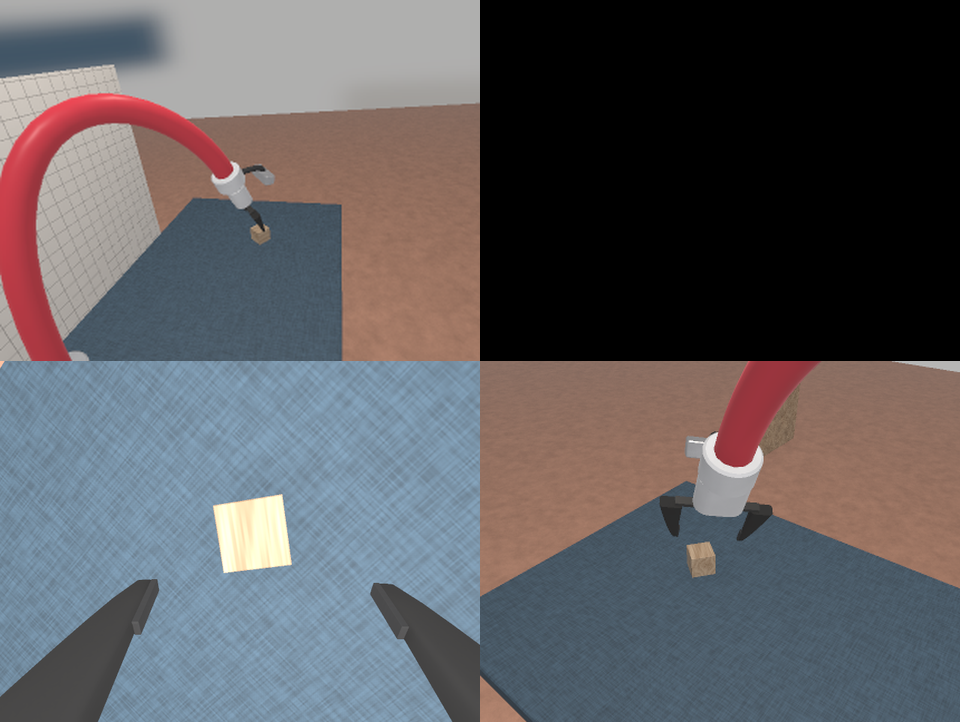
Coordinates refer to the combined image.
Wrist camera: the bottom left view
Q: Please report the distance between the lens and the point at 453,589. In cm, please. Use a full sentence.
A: The distance between the lens and the point at 453,589 is 17.0 cm.
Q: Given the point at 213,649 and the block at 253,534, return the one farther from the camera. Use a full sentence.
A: Between the point at 213,649 and the block at 253,534, the object deeper in the scene is the point at 213,649.
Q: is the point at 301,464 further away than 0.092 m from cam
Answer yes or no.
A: Yes
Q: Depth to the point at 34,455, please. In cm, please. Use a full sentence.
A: The camera is separated from the point at 34,455 by 20.2 cm.
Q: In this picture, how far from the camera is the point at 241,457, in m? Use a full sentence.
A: The point at 241,457 is at a depth of 0.180 m.
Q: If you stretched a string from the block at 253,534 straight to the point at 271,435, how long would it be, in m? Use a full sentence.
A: The vector from the block at 253,534 to the point at 271,435 has a length of 0.071 m.
